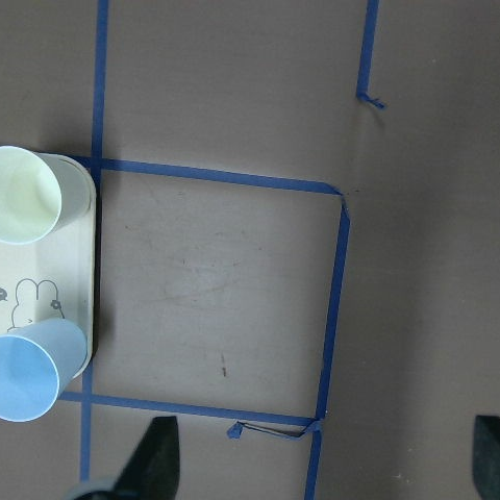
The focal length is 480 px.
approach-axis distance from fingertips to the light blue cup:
0.29 m
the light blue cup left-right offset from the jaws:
left 0.27 m
